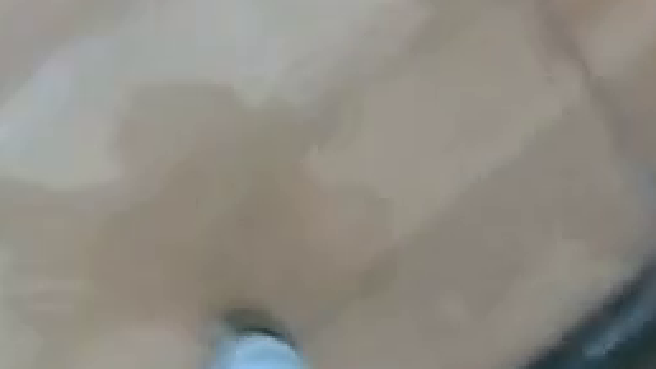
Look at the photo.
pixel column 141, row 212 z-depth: 19.7 cm
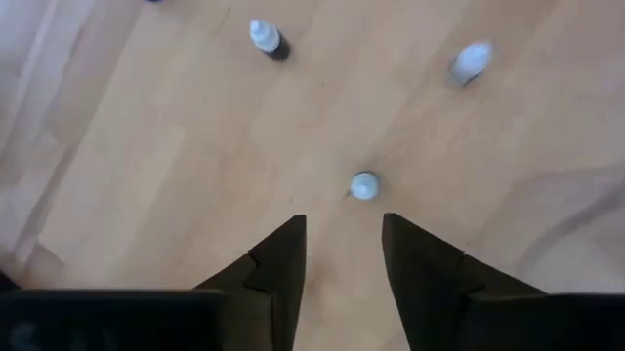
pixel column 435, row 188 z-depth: 22.7 cm
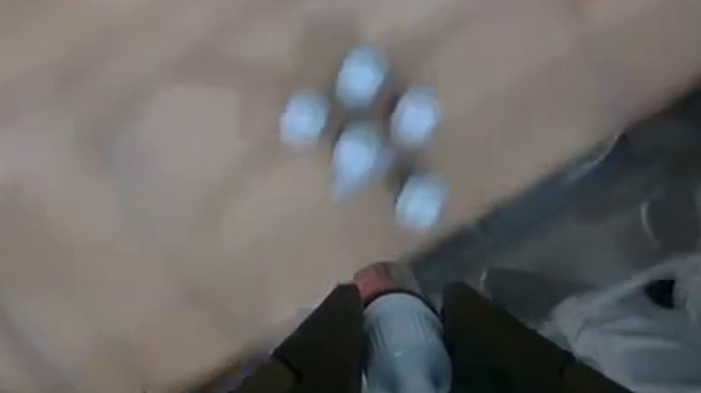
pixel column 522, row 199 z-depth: 28.1 cm
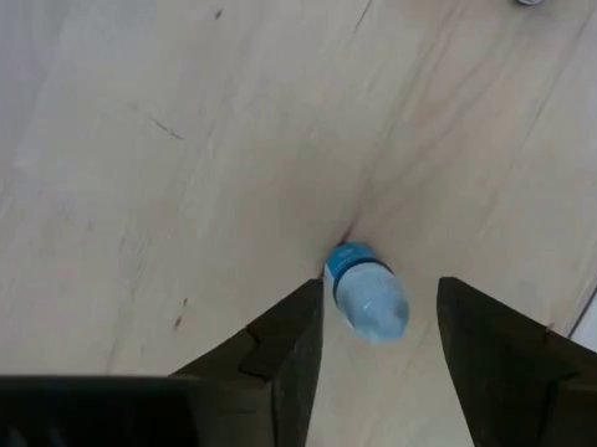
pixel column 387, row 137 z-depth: 12.6 cm
